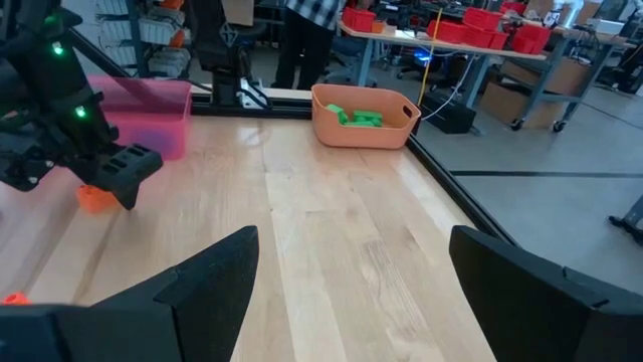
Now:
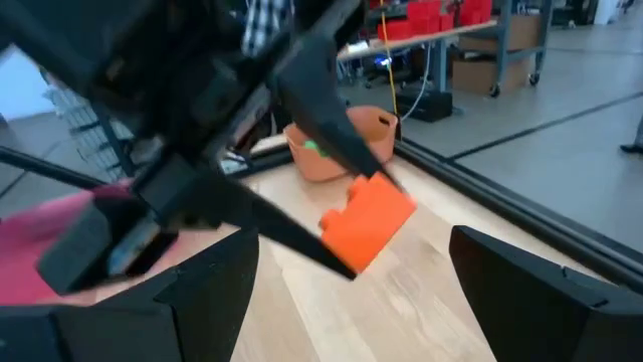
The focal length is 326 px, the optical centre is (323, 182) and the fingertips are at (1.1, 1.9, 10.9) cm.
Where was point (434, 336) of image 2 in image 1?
[387, 305]
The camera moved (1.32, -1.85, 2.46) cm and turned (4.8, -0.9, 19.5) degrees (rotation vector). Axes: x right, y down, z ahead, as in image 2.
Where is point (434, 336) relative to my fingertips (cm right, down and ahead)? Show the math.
In image 1: (387, 305)
Lens distortion: small
Without the rotation = (387, 305) rotated by (-4.8, 0.9, -19.5) degrees = (438, 306)
Shift in y = 306 - 336 = -30 px
Pixels from centre = 306 - 182 = 124 px
Depth = (focal length * move down - pixels from centre * move ahead) / shift = (326 * (-1.85) - 124 * 2.46) / (-30) = (-603.1 - 305.04) / (-30) = -908.14 / (-30) = 30.3 cm
Right of the camera: about 10.4 cm
Down from the camera: about 14.5 cm
Offset = (right, down, depth) - fingertips = (10.4, 14.5, 30.3) - (1.1, 1.9, 10.9) = (9.3, 12.6, 19.4) cm
Between the fingers? no
